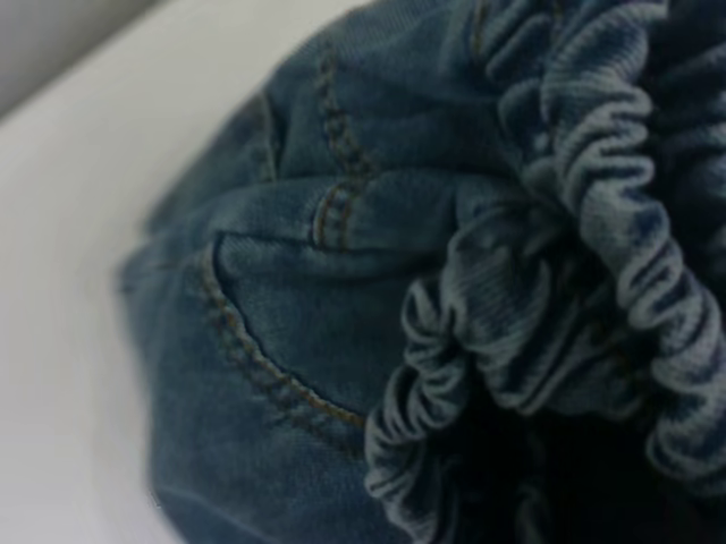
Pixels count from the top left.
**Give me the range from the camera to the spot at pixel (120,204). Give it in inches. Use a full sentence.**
The spot at pixel (120,204) is at a depth of 11.6 inches.

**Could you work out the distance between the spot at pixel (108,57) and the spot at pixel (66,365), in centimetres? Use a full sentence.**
Taking depth into account, the spot at pixel (108,57) and the spot at pixel (66,365) are 14.1 centimetres apart.

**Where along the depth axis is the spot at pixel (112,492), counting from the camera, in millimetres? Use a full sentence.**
The camera is separated from the spot at pixel (112,492) by 261 millimetres.

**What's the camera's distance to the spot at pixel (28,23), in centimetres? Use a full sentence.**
From the lens, the spot at pixel (28,23) is about 32.1 centimetres away.

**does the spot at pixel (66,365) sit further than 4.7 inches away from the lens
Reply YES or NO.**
YES.

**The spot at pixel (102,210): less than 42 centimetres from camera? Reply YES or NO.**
YES.

